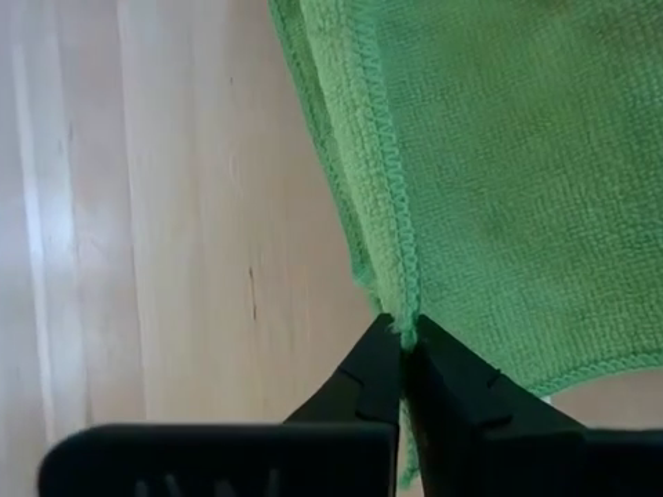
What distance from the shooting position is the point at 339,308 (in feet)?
0.550

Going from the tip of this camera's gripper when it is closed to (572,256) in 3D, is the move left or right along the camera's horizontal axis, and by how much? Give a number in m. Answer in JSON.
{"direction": "right", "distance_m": 0.053}

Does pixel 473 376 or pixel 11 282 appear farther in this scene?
pixel 11 282

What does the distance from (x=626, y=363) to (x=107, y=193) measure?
9.04 inches

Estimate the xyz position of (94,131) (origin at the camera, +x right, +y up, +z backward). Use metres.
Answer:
(-0.117, 0.058, -0.228)

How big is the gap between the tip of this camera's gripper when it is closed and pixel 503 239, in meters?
0.050

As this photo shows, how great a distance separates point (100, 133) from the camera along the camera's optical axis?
22.6cm

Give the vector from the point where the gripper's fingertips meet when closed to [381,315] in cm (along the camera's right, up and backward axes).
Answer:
(-0.6, 0.5, 1.0)

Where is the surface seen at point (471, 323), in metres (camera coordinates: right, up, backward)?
(0.044, -0.024, -0.138)

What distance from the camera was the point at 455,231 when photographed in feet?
0.457

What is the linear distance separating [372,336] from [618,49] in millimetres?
103

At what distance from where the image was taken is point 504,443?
45mm

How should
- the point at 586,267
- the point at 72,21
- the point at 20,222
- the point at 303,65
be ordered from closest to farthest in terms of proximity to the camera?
the point at 586,267 → the point at 303,65 → the point at 72,21 → the point at 20,222

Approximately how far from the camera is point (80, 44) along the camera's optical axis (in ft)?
0.743

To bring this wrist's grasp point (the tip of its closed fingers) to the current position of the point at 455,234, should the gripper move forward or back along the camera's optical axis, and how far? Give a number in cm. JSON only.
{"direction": "forward", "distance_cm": 3.1}

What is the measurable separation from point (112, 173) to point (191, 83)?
66mm

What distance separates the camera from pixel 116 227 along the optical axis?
8.92 inches

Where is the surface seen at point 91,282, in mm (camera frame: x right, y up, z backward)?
(-125, -18, -241)

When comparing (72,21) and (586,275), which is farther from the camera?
(72,21)

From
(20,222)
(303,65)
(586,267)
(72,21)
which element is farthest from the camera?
(20,222)

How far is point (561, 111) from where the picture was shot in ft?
0.408

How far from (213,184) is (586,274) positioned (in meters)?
0.145

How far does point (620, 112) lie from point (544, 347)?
0.070m

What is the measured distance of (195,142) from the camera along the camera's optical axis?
0.196 metres

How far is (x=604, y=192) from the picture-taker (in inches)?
4.73

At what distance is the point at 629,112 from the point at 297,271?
12.0 centimetres

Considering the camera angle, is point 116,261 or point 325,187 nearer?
point 325,187
